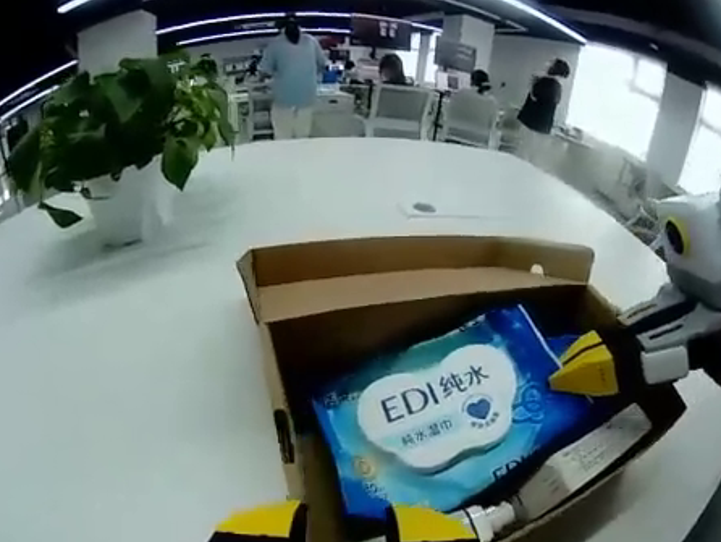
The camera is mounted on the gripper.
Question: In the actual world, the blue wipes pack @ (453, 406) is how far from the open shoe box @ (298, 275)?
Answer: The distance is about 20.9 cm.

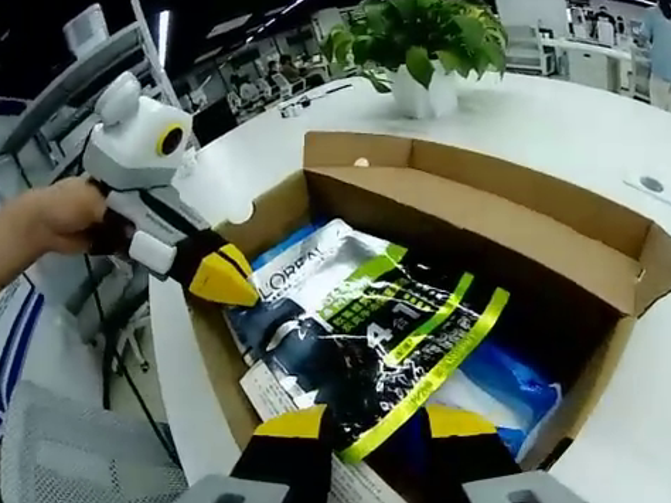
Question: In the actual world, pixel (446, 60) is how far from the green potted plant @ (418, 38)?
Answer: The distance is about 6.8 cm.

